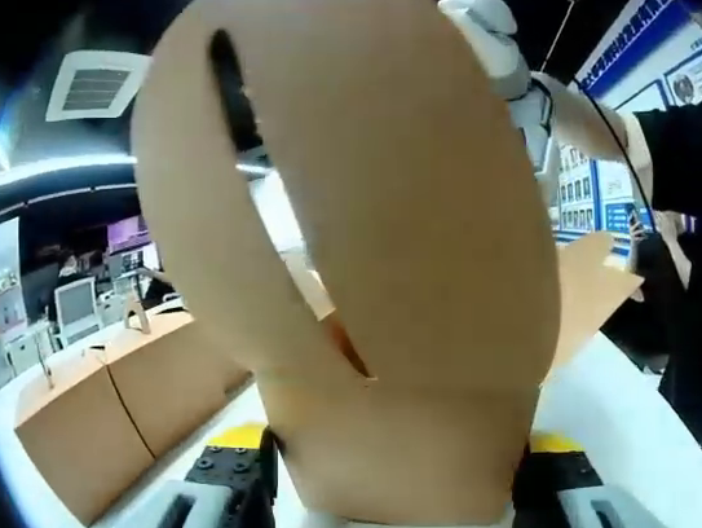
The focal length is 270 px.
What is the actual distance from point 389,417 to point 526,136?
141 millimetres

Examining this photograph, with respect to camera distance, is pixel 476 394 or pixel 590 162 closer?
pixel 476 394

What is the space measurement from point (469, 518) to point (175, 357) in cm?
22.2

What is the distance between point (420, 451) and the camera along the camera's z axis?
2.72 inches

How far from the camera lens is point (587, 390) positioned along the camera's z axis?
0.458ft

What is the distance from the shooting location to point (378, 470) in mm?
75

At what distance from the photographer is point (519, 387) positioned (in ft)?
0.19

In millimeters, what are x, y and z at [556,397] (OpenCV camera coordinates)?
(156, 98, 146)

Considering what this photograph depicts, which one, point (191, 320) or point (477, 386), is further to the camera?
point (191, 320)

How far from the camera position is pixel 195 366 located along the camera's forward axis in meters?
0.19

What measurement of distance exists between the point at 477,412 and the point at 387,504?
0.06 m

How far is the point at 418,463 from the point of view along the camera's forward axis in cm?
7.0

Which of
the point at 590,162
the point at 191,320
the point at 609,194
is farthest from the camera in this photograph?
the point at 590,162

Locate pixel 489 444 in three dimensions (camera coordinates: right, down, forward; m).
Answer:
(0.042, 0.055, 0.063)

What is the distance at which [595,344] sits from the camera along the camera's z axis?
0.20 metres

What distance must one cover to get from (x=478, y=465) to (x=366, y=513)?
6.0cm

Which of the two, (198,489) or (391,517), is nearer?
(198,489)

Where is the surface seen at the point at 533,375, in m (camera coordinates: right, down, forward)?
(0.048, 0.029, 0.056)

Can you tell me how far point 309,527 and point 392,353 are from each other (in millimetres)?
114

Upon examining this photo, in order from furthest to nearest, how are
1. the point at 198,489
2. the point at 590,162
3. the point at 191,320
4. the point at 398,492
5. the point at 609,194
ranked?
the point at 590,162, the point at 609,194, the point at 191,320, the point at 398,492, the point at 198,489

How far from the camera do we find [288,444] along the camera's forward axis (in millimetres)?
85

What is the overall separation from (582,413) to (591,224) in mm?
2769

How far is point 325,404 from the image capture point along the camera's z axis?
0.07 meters
